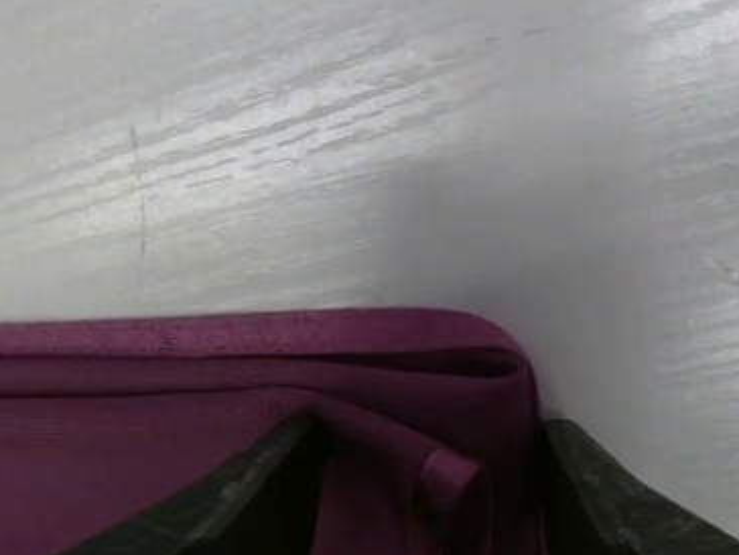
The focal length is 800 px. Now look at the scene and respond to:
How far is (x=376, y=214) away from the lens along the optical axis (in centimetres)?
14.3

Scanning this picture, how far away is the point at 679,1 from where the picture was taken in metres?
0.124

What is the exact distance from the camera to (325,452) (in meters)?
0.123

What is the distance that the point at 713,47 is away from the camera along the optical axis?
124mm

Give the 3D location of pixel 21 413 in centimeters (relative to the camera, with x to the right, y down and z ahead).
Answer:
(-6.9, 2.7, 16.3)

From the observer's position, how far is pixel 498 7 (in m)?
0.130

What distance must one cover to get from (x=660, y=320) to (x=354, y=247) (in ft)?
0.185

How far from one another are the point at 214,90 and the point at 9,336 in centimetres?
6.5

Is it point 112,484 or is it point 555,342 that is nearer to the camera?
point 555,342

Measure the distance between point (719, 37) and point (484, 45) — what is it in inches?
1.48

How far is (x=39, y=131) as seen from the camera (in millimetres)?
153

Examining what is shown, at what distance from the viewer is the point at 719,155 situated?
0.419 ft

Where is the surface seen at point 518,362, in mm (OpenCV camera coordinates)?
(27, 15, 142)

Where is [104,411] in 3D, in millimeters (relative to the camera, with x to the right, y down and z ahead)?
(-51, 26, 160)

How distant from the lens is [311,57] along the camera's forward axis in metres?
0.139

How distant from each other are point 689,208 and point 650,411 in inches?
1.49

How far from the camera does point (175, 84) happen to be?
0.145 metres

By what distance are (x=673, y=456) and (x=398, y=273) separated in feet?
0.203

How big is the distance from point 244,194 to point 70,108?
34mm

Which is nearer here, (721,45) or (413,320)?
(721,45)

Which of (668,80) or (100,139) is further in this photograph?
(100,139)
